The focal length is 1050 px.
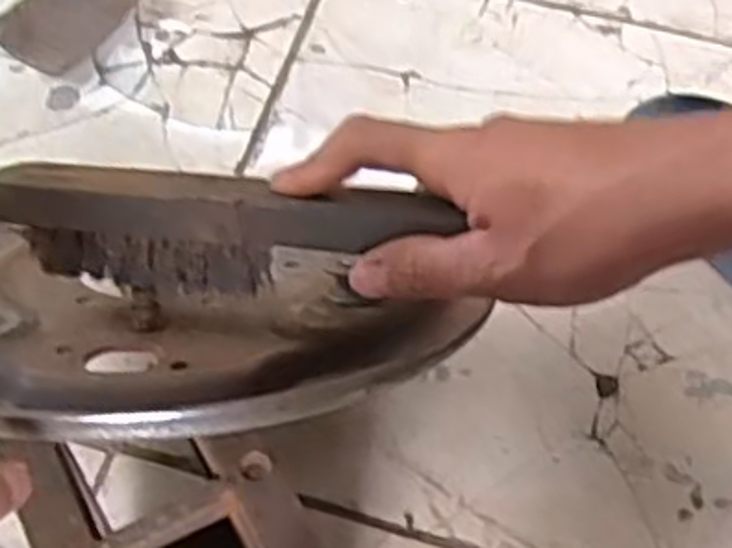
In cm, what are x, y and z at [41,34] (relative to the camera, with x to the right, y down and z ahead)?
(-22.2, -16.4, 71.6)

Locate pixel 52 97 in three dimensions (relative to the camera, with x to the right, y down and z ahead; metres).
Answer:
(-0.207, -0.117, 0.693)

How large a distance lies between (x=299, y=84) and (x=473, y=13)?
0.471ft

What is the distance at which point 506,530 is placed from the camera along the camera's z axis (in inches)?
22.18

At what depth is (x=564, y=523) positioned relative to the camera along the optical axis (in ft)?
1.86

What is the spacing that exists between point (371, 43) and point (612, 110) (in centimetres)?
17.4

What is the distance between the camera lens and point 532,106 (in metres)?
0.71

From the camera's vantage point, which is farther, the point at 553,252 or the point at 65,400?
the point at 65,400

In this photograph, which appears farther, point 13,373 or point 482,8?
point 482,8

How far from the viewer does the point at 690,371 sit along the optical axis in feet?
2.01

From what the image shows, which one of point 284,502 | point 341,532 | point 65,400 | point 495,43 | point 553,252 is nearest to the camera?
point 553,252

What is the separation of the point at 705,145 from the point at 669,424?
31.6 cm

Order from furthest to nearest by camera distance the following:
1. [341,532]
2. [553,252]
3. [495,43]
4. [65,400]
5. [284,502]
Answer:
1. [495,43]
2. [341,532]
3. [284,502]
4. [65,400]
5. [553,252]

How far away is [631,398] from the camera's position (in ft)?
1.98

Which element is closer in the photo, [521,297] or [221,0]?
[521,297]

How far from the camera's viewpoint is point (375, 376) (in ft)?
1.30

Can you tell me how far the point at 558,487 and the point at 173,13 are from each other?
418 millimetres

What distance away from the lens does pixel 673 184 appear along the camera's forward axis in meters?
0.32

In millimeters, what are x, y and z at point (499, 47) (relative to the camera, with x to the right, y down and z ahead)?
(94, -160, 736)

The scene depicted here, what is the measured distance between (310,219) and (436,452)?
23.9 centimetres

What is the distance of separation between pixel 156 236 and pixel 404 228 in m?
0.10

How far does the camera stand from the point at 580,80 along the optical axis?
719 mm

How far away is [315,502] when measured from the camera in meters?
0.56
